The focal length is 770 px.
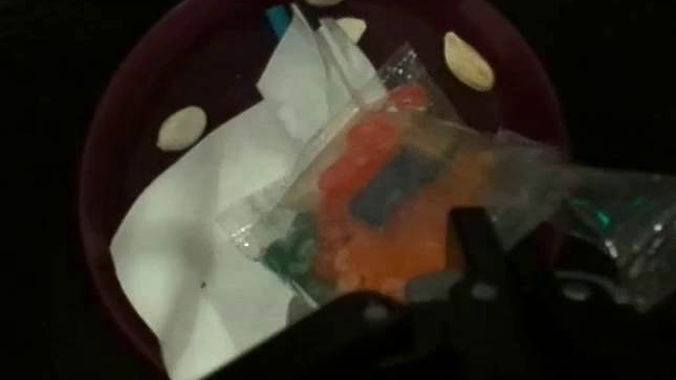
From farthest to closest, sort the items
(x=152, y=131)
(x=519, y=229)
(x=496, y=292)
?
(x=152, y=131) > (x=519, y=229) > (x=496, y=292)

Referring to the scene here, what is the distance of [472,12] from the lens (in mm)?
280

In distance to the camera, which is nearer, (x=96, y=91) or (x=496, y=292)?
(x=496, y=292)

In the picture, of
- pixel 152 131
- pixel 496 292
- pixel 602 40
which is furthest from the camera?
pixel 602 40

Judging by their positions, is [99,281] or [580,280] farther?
[99,281]

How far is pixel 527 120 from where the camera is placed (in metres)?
0.296

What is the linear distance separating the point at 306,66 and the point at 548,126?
3.73 inches

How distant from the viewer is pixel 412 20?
0.942 feet

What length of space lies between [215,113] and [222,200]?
0.032 metres

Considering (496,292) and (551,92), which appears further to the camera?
(551,92)

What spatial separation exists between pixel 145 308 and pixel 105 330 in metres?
0.049

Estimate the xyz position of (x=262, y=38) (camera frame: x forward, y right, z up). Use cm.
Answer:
(27.8, -2.7, 5.5)

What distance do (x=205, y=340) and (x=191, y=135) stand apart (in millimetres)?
75

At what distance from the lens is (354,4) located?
0.284 m

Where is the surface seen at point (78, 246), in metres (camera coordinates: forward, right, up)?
(0.303, -0.102, -0.022)

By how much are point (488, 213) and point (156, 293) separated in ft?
0.498

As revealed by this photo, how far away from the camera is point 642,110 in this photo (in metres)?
0.318

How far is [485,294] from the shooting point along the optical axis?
0.416ft

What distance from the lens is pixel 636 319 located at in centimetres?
11.9

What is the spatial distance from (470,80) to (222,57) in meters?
0.095

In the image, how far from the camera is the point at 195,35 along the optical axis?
0.874ft

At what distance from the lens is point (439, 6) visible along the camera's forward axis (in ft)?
0.921

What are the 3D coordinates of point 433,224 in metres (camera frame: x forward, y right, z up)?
(0.179, 0.022, -0.008)
